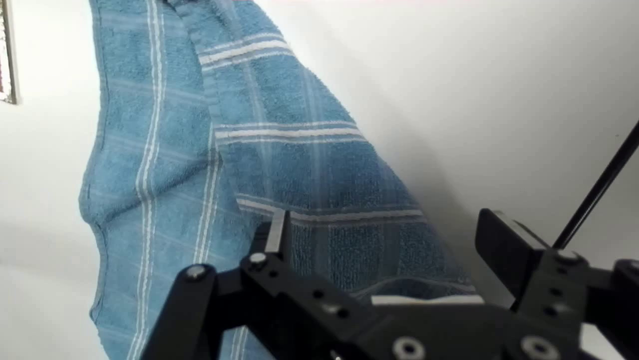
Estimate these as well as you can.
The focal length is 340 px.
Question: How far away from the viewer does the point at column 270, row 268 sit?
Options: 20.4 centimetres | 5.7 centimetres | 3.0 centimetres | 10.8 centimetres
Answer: 10.8 centimetres

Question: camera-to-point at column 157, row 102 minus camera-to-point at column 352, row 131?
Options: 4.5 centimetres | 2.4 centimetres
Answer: 4.5 centimetres

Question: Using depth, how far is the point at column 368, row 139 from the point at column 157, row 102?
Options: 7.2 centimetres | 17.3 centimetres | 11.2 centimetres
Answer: 17.3 centimetres

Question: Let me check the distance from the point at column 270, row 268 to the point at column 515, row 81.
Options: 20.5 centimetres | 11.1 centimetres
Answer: 20.5 centimetres

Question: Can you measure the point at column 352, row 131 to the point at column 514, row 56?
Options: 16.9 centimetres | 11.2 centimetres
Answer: 11.2 centimetres

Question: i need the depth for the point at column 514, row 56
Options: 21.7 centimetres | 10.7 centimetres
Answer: 21.7 centimetres

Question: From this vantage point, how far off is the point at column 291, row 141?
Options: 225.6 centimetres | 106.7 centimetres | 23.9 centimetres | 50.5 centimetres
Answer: 23.9 centimetres

